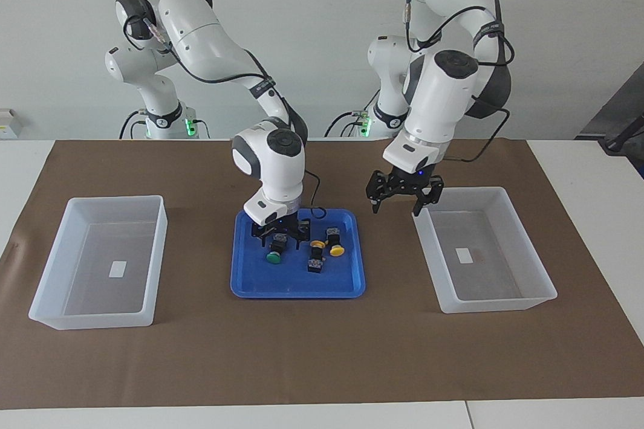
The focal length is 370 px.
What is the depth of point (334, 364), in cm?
83.0
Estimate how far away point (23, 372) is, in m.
0.81
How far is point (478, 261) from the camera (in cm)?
99.0
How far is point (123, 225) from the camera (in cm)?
103.0
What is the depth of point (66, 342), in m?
0.84
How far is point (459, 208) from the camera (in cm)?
108.0
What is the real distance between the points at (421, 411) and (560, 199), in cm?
79.3
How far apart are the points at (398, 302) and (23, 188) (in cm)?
111.2
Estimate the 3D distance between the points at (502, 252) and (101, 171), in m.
1.19
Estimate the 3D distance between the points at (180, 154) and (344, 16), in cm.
92.7
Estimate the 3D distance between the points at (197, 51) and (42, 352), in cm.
73.7
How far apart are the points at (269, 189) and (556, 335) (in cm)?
76.7
